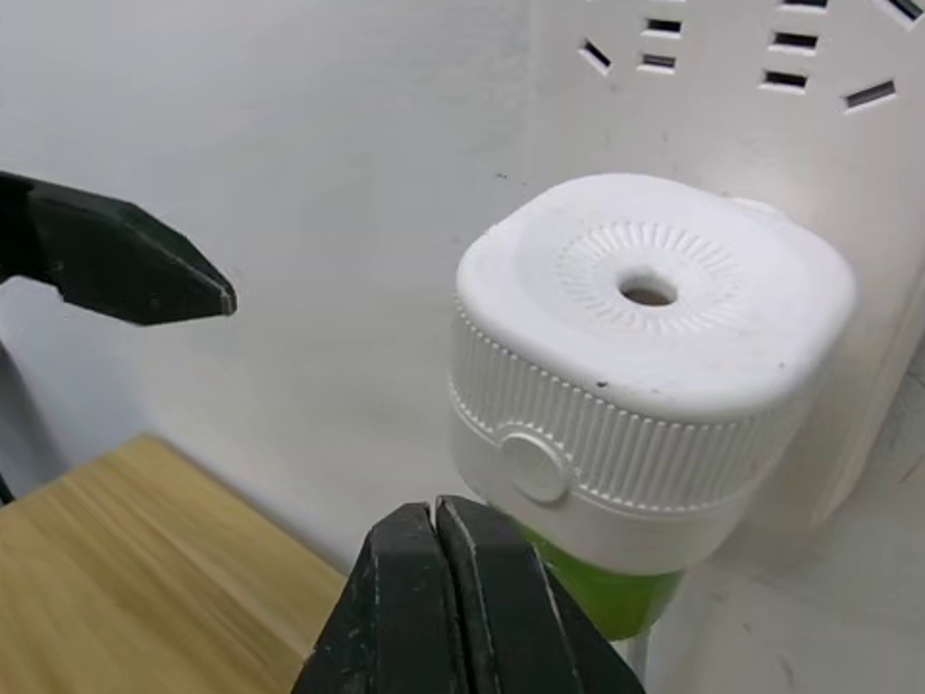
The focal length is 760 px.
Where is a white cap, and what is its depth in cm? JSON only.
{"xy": [652, 322], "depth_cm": 11.3}
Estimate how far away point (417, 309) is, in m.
0.28
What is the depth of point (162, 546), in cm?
47.2
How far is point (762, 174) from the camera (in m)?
0.15
